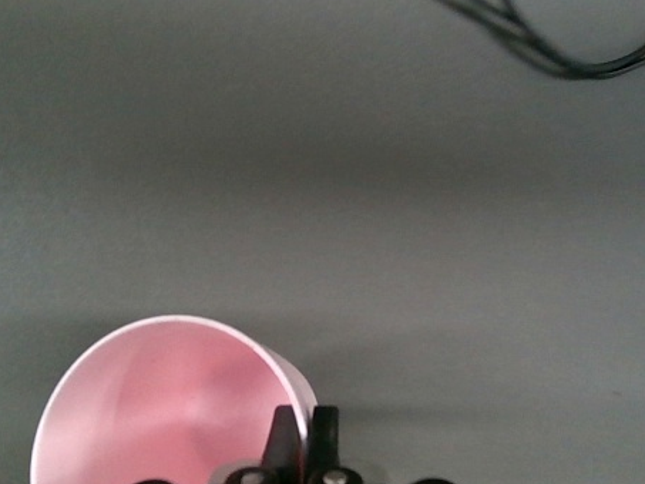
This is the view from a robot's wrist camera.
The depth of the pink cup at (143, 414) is 18.8 cm.
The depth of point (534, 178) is 28.0 cm.
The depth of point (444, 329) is 27.6 cm.
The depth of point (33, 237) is 27.0 cm.
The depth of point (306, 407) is 16.3 cm.
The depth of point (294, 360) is 27.3 cm.
